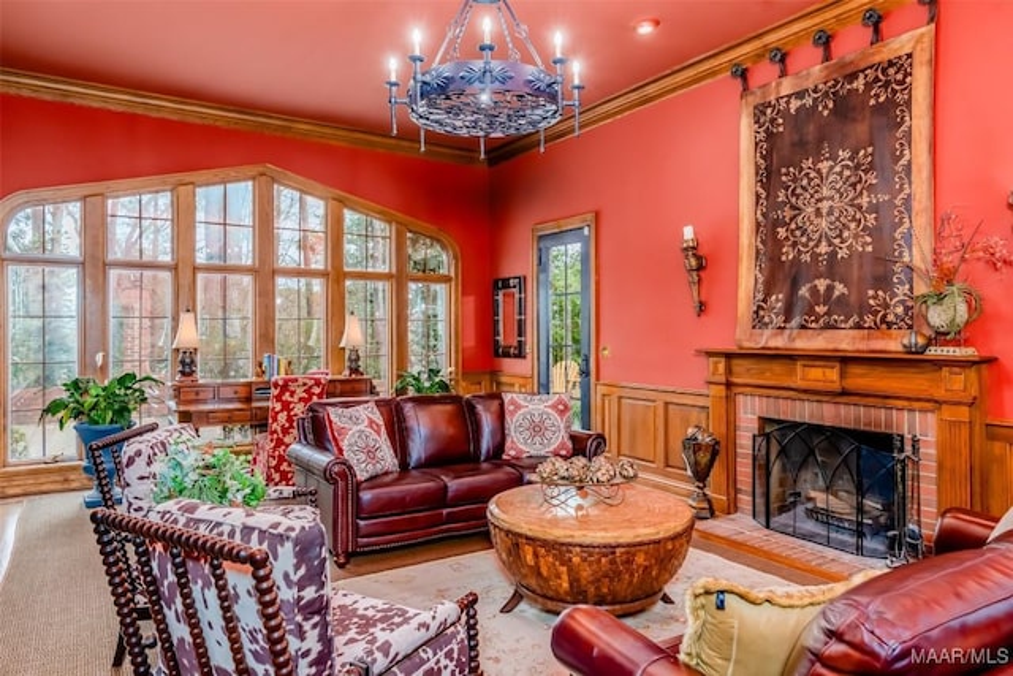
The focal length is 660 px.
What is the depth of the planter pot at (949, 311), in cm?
353.9
